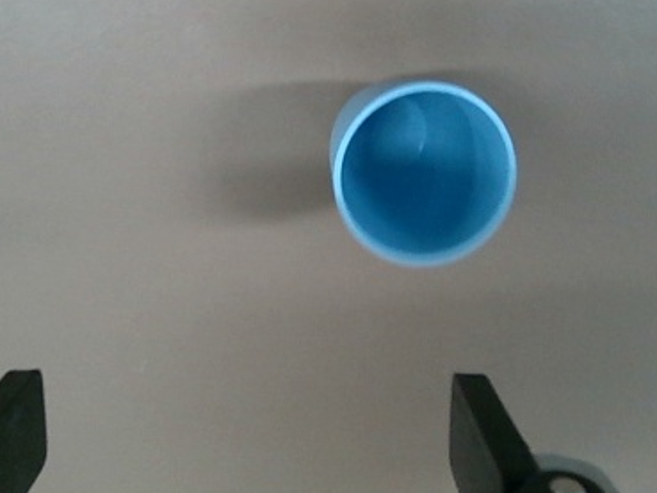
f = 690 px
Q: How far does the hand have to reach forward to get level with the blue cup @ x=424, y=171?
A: Looks like 0.218 metres.
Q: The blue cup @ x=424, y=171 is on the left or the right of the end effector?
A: Should be right.
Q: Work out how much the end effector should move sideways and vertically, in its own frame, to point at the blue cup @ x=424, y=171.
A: Go 0.083 metres to the right and 0.033 metres up.
